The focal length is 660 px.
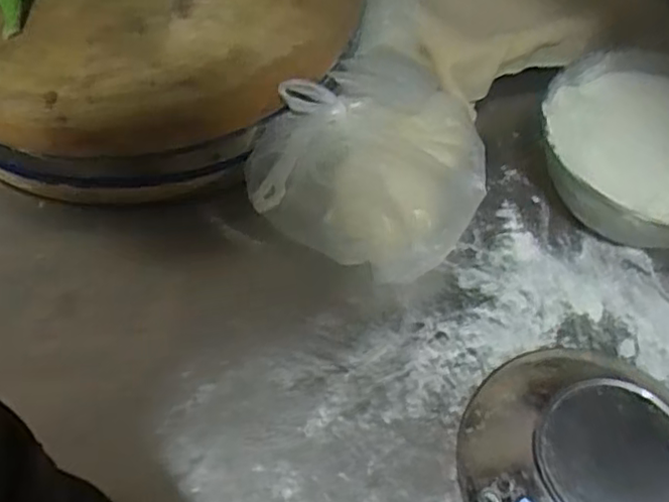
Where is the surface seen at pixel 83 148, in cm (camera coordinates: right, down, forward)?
(-20.8, -8.5, 54.8)

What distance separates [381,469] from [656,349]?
9.99 inches

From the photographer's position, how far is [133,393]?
1.752ft

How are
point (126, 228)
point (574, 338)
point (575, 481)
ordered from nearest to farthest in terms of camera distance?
point (575, 481), point (574, 338), point (126, 228)

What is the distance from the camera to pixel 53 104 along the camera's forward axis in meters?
0.534

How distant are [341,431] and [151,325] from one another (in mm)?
185

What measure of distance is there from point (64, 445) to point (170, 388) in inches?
3.49

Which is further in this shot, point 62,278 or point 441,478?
point 62,278

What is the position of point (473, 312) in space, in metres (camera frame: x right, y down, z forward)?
(0.120, 0.054, 0.574)

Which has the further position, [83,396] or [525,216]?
[525,216]

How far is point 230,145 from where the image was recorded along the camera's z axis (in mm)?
580

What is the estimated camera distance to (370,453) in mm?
512

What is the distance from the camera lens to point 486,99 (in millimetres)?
690

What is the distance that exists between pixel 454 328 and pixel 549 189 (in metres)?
0.175

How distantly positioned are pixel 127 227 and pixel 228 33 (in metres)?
0.199

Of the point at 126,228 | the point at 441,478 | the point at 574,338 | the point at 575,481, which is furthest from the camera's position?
the point at 126,228

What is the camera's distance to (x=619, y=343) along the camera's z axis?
0.557 m

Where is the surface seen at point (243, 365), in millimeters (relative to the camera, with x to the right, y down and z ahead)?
(-75, 94, 545)

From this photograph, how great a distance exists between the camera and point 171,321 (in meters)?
0.569

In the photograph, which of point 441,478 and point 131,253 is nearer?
point 441,478

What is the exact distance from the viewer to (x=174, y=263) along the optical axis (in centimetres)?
59.7

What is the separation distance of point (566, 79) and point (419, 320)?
0.852ft

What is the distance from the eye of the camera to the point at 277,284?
1.914 feet
